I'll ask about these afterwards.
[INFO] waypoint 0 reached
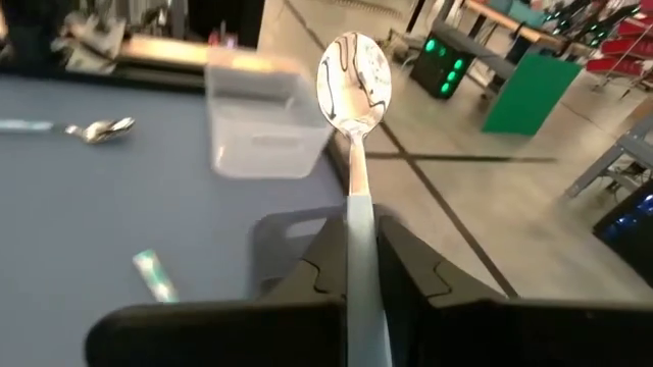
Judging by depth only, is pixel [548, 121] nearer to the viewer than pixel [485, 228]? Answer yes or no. No.
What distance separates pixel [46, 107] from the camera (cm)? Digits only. 39.7
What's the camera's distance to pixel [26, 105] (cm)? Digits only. 38.9
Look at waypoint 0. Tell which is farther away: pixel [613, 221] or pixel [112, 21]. pixel [613, 221]
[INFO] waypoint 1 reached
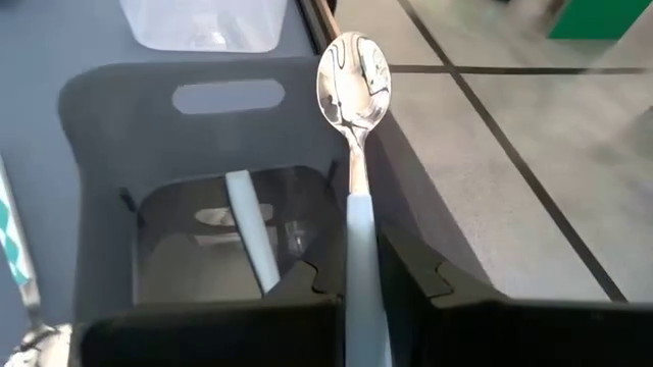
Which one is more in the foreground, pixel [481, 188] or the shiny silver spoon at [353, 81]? shiny silver spoon at [353, 81]
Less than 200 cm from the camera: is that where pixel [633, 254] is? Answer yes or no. Yes.
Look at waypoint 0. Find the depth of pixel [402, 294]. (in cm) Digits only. 7.7
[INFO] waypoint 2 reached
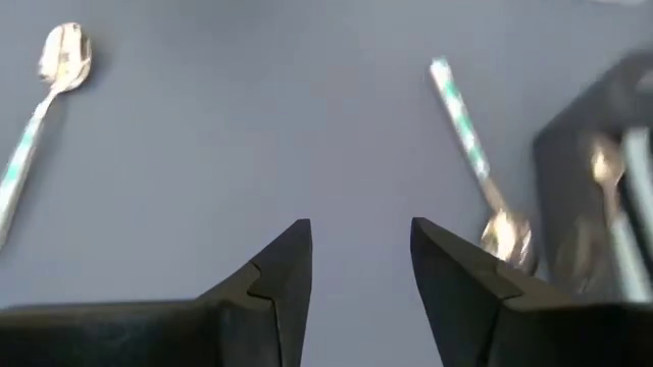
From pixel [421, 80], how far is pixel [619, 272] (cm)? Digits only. 18.6
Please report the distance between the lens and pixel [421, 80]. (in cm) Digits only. 27.2
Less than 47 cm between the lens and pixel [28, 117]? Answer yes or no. Yes.
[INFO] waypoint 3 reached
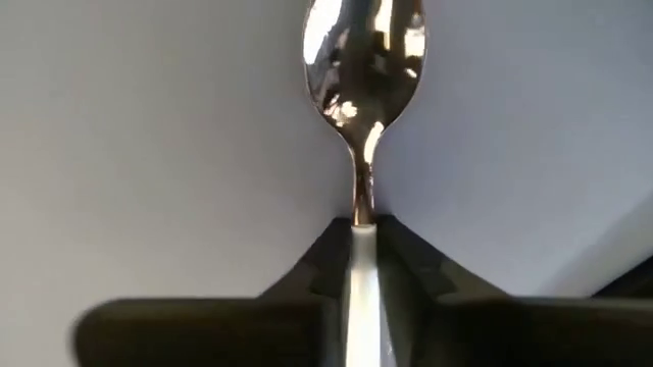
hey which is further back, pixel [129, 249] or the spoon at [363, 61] pixel [129, 249]
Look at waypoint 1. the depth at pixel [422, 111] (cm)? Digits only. 165.9
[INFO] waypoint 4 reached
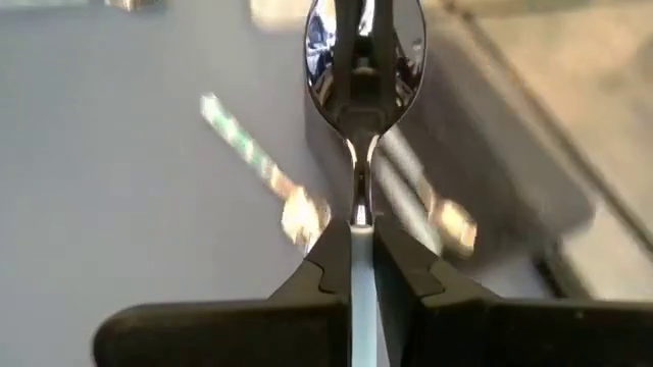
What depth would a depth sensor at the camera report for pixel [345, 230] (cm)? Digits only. 9.5
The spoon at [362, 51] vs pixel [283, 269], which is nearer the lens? spoon at [362, 51]
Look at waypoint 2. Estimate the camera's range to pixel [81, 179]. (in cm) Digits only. 24.2
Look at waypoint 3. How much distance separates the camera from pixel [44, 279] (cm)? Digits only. 10.5
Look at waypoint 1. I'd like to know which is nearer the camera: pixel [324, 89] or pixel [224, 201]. pixel [324, 89]
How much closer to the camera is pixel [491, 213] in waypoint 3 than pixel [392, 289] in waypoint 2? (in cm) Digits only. 11.9
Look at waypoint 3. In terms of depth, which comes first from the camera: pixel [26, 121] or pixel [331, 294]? pixel [331, 294]
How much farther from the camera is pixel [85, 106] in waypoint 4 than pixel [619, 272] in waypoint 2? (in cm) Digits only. 9.6
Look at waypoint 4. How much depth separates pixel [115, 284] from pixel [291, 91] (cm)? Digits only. 10.7
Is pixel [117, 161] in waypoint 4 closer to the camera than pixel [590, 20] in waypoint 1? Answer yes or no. Yes.
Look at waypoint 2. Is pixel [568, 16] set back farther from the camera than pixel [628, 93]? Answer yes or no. Yes.
